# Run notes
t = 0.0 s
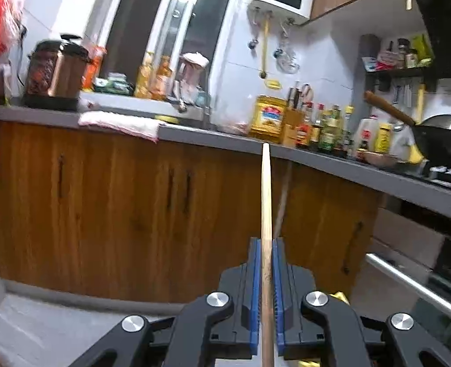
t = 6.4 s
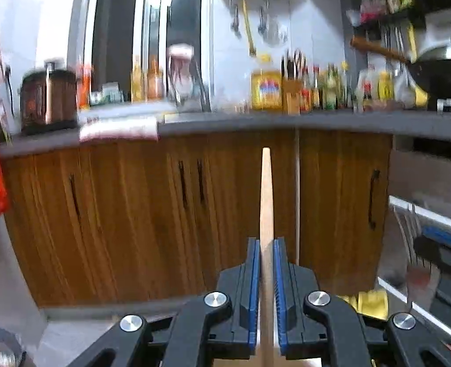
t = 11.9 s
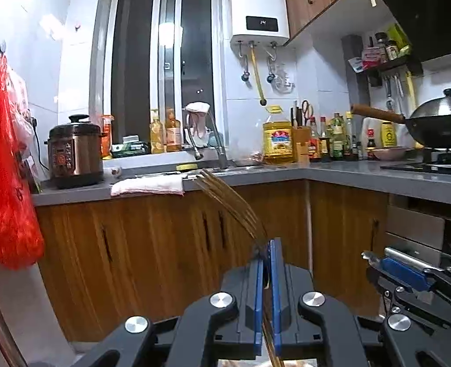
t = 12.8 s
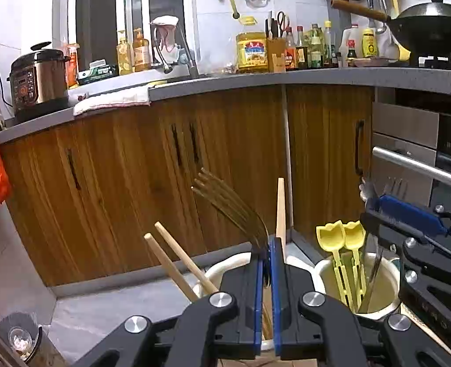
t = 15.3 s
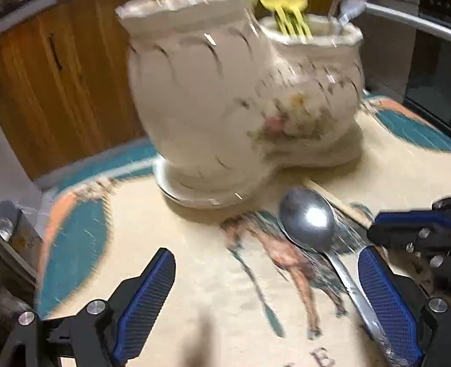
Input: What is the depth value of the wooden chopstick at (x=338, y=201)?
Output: 20 cm.
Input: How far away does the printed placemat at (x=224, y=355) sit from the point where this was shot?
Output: 13 cm.
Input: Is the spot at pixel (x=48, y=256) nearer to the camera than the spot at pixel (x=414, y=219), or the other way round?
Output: The spot at pixel (x=414, y=219).
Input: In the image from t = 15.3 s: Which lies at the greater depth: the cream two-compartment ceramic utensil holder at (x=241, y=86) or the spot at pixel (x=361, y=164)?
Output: The spot at pixel (x=361, y=164).
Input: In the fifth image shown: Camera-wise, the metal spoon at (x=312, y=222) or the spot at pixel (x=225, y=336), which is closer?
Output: The spot at pixel (x=225, y=336).
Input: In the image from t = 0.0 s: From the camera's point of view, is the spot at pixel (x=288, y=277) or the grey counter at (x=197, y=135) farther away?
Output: The grey counter at (x=197, y=135).
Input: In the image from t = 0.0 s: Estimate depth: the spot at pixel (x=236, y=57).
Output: 142 cm.
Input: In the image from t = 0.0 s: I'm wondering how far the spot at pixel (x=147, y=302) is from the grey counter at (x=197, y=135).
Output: 70 cm.
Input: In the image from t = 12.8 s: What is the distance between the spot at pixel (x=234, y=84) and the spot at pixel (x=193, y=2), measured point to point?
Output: 81 cm.
